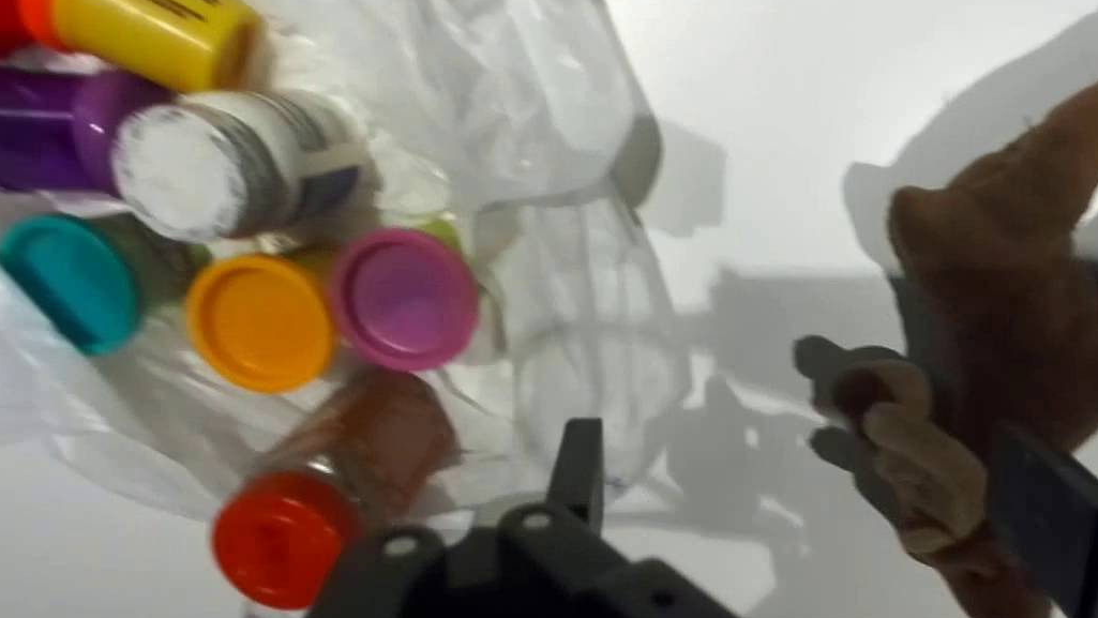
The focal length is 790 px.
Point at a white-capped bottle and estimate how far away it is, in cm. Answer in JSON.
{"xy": [183, 172], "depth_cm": 23.2}
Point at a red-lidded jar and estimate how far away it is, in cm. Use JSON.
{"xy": [286, 537], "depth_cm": 24.9}
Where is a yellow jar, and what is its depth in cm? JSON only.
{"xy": [147, 18], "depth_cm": 25.9}
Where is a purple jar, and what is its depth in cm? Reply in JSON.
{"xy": [28, 131], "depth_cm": 27.7}
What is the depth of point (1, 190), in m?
0.287
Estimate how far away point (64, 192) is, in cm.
29.4
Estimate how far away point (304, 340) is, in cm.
28.4
